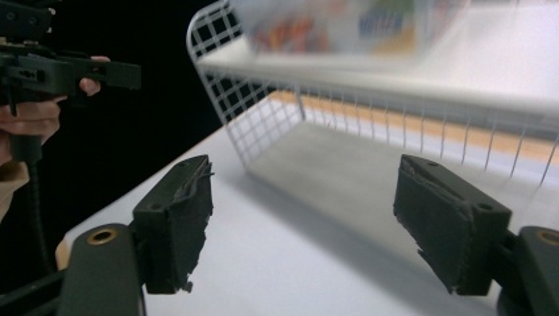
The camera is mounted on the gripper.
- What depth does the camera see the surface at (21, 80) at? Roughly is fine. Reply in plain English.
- Its depth is about 21 centimetres.
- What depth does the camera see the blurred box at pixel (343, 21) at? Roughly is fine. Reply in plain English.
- Its depth is about 22 centimetres.
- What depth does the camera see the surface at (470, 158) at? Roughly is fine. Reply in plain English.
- Its depth is about 38 centimetres.
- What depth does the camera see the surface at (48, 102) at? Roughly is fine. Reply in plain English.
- Its depth is about 26 centimetres.
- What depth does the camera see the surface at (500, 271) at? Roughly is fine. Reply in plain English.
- Its depth is about 7 centimetres.
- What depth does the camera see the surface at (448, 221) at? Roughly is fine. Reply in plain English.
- Its depth is about 7 centimetres.
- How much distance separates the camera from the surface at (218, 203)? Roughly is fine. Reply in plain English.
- I'd say 47 centimetres.
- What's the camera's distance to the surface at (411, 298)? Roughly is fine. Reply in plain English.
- Roughly 27 centimetres.
